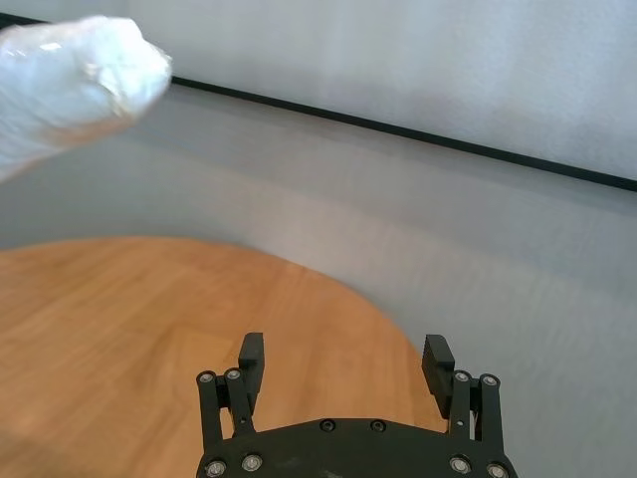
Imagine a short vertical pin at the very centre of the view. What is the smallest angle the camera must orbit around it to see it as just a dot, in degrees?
70
